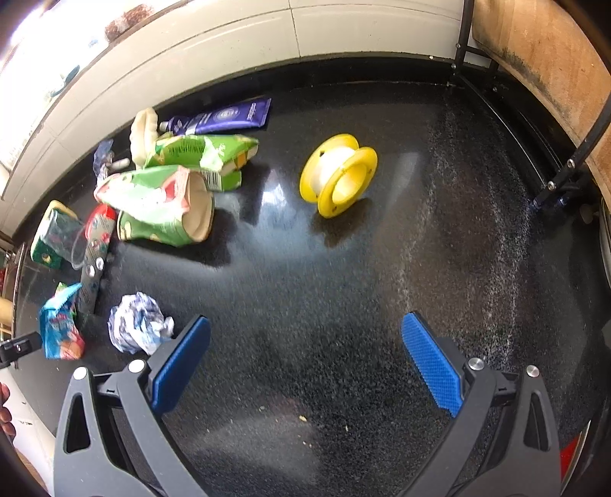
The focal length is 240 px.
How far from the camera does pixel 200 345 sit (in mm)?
95

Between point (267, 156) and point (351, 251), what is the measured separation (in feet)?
0.369

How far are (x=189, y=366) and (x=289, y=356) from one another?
62 millimetres

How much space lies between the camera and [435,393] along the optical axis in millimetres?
70

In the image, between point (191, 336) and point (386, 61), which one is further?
point (386, 61)

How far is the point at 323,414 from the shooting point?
4.46 inches

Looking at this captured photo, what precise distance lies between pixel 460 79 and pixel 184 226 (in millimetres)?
344

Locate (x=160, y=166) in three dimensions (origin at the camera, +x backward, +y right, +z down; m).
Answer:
(-0.158, -0.120, -0.071)

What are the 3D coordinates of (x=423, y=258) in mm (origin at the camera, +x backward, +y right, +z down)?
(-141, 75, 3)

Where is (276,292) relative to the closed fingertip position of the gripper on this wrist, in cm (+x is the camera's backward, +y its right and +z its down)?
(-1.6, -2.1, -1.2)

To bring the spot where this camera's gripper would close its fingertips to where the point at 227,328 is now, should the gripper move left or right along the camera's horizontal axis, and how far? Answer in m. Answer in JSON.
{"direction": "left", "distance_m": 0.052}

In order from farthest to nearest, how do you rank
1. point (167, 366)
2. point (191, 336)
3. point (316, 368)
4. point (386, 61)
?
1. point (386, 61)
2. point (316, 368)
3. point (191, 336)
4. point (167, 366)

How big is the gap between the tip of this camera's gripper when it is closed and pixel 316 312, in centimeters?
0.9

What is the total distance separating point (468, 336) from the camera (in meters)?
0.117

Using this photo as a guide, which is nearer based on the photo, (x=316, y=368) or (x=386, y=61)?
(x=316, y=368)

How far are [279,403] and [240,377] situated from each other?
0.028m

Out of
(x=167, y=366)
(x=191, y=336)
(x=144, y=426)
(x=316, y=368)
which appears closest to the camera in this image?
(x=144, y=426)

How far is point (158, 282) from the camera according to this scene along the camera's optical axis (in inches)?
6.35

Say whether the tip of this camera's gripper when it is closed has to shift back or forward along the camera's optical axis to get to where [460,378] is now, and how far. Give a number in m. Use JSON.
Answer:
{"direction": "back", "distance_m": 0.069}

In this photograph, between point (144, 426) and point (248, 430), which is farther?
point (248, 430)

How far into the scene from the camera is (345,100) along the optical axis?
217mm

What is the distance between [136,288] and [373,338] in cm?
18.6

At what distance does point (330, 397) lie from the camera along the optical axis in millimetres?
117

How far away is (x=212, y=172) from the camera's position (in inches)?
6.20

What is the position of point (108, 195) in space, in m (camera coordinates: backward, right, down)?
(-0.151, -0.178, -0.051)

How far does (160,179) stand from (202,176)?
0.114 ft

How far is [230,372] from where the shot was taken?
0.128 meters
